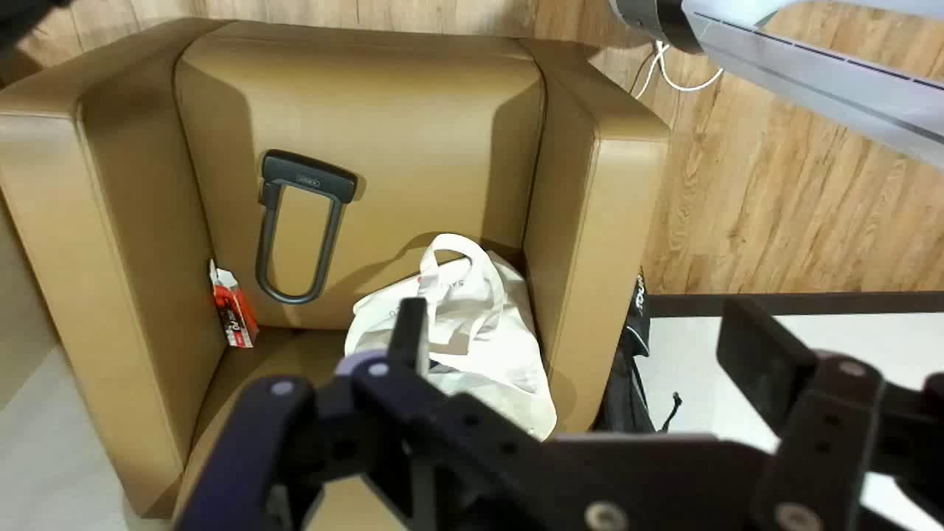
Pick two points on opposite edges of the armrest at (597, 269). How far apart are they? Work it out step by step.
True size ~ 52.3 cm
Edge pixels: (594, 68), (599, 402)
Size in the image = sqrt((599 - 594)**2 + (402 - 68)**2) = 334 px
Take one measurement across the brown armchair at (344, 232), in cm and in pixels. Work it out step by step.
True size ~ 76.8 cm
Edge pixels: (44, 294), (661, 167)
Size in the image = sqrt((661 - 44)**2 + (294 - 167)**2) = 630 px
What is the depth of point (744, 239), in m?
1.630
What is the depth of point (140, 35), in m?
0.826
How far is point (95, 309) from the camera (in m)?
0.676
